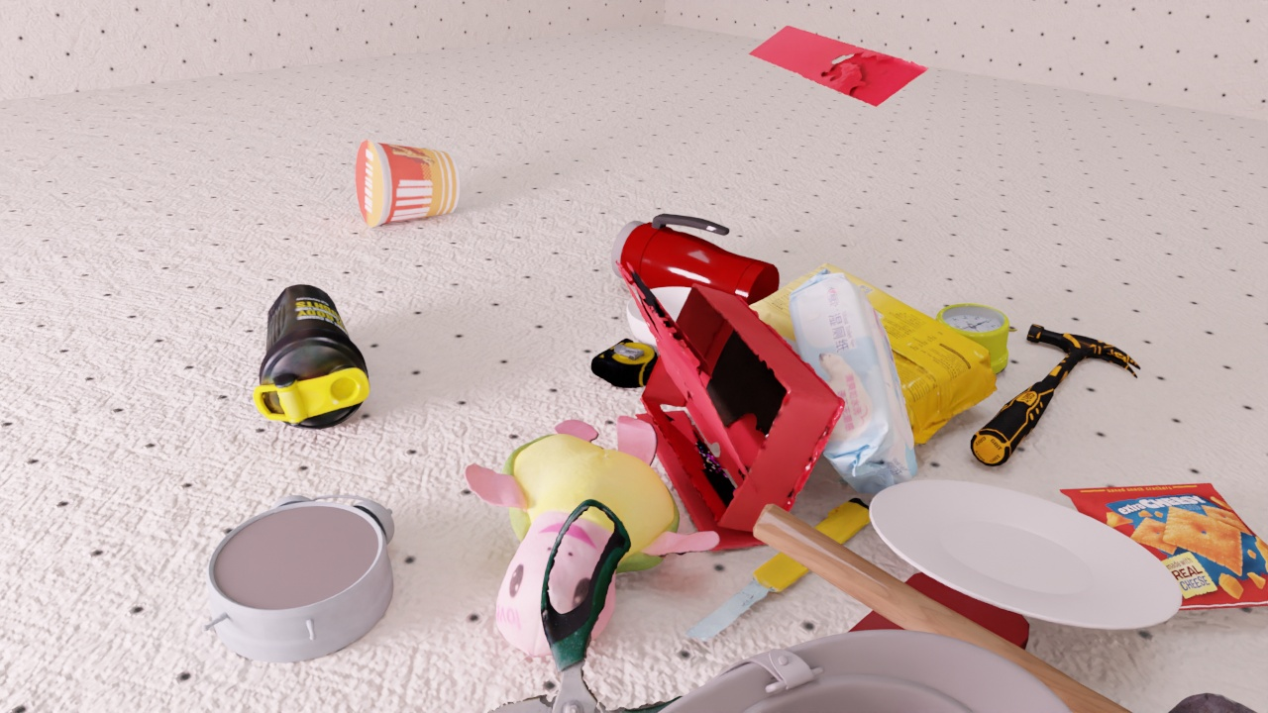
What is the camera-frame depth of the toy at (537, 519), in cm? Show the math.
Edge pixels: (517, 648), (712, 531)
Real size across the view ≈ 16.9 cm
Size in pixels = √((712 − 517)² + (648 − 531)²) = 227 px
Focal length ≈ 910 px
Depth = focal length × real size ÷ size in pixels = 910 × 16.9 ÷ 227 = 67.7 cm
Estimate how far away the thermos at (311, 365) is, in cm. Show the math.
Edge pixels: (309, 284), (309, 428)
Real size across the view ≈ 14.2 cm
Size in pixels = 428 − 284 = 144 px
Depth = focal length × real size ÷ size in pixels = 910 × 14.2 ÷ 144 = 89.7 cm
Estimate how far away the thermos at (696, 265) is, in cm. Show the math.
Edge pixels: (614, 248), (779, 274)
Real size across the view ≈ 20.2 cm
Size in pixels = √((779 − 614)² + (274 − 248)²) = 167 px
Depth = focal length × real size ÷ size in pixels = 910 × 20.2 ÷ 167 = 110.1 cm
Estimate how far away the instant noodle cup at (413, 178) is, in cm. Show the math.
Edge pixels: (355, 183), (458, 183)
Real size across the view ≈ 15.4 cm
Size in pixels = 458 − 355 = 103 px
Depth = focal length × real size ÷ size in pixels = 910 × 15.4 ÷ 103 = 136.1 cm
